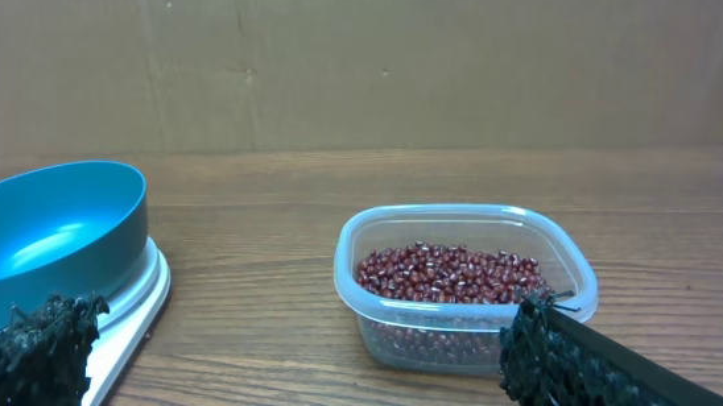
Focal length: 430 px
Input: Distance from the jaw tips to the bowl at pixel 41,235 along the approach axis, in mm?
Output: 252 millimetres
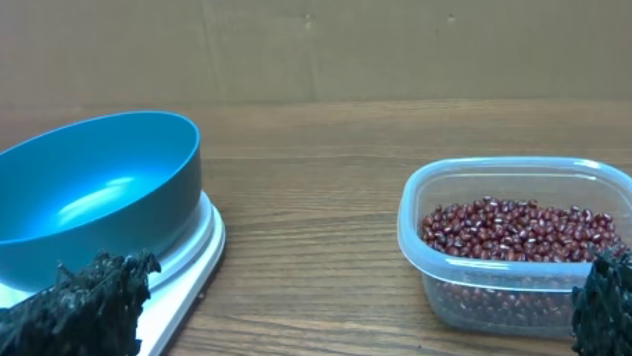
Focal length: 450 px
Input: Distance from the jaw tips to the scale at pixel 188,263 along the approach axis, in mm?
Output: 181 millimetres
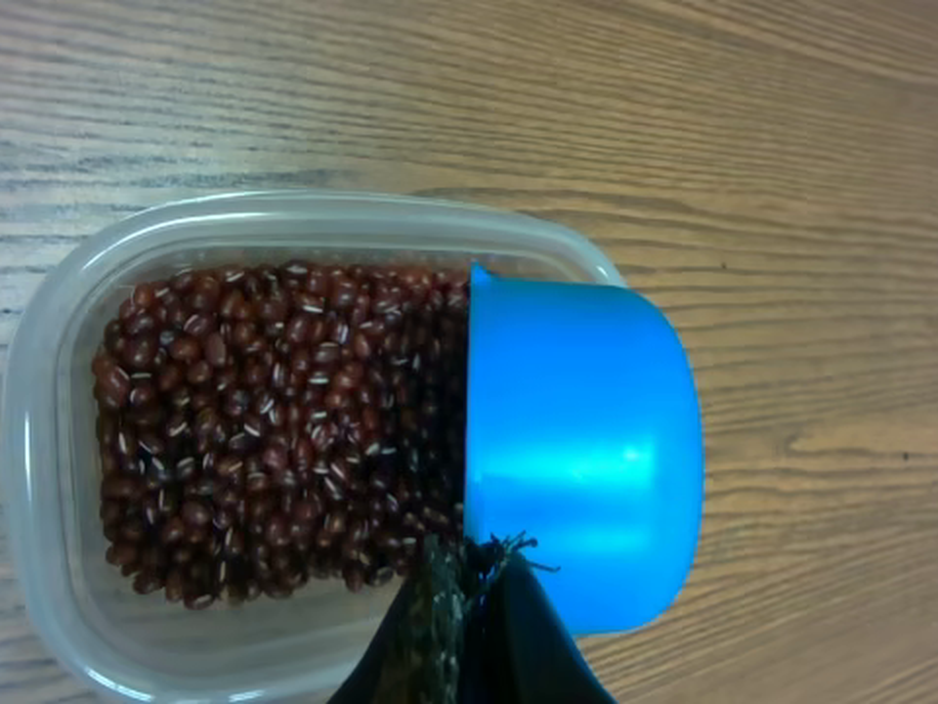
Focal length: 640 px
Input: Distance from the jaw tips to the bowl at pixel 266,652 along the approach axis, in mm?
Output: 43 millimetres
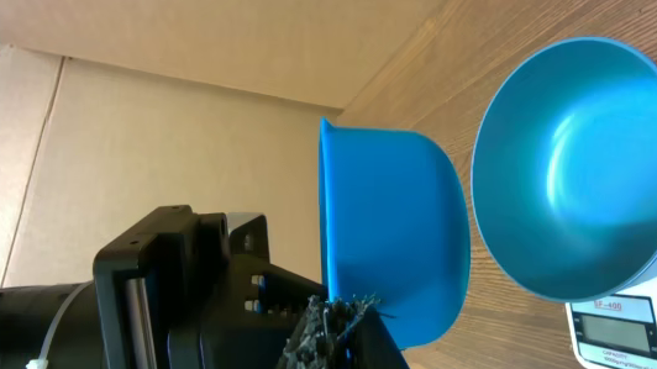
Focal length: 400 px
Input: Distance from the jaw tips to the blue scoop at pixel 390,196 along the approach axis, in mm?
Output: 26 millimetres
